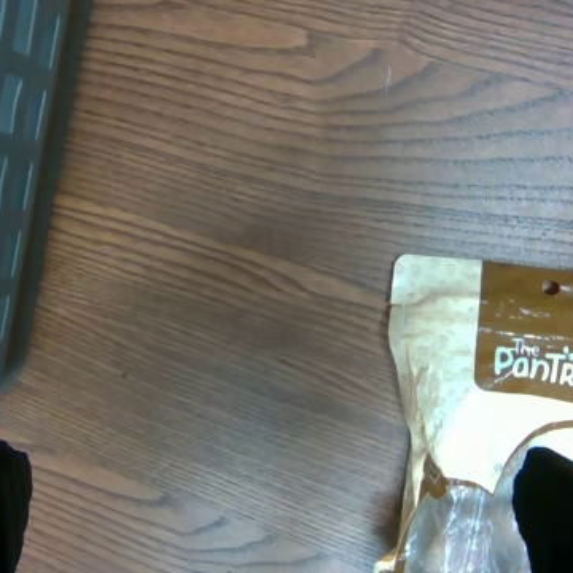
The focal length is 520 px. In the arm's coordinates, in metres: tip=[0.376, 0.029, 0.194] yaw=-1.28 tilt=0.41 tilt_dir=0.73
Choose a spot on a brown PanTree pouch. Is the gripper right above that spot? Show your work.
Brown PanTree pouch: at (556, 358)
Where the gripper would land: (329, 318)
Gap right in the picture ≈ 0.110 m
Gap up in the picture ≈ -0.012 m
Picture right, in the arm's axes = (cos(yaw), sin(yaw)) = (cos(-1.28), sin(-1.28)) = (0.287, -0.958)
Picture up, in the arm's axes = (-sin(yaw), cos(yaw)) = (0.958, 0.287)
Move = gap right · picture right + gap up · picture up = 0.110 · (0.287, -0.958) + (-0.012) · (0.958, 0.287) = (0.020, -0.109) m
New position = tip + move = (0.376, 0.029) + (0.020, -0.109) = (0.396, -0.080) m
Distance to move = √(0.020² + (-0.109)²) = 0.111 m
Lined up (within 0.02 m)? 0.111 ≥ 0.02, so no
